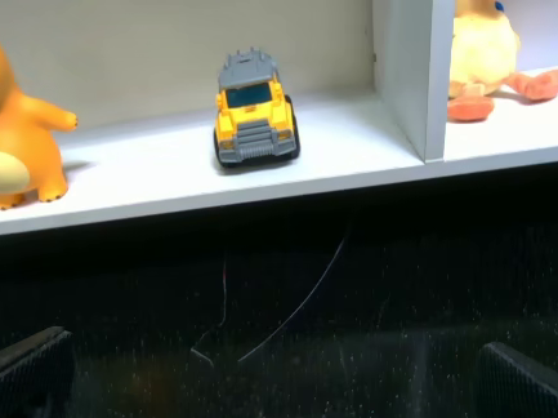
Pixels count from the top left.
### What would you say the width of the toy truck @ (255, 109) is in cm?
Probably around 5.5 cm.

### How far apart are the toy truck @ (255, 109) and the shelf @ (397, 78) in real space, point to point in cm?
About 11.8 cm apart.

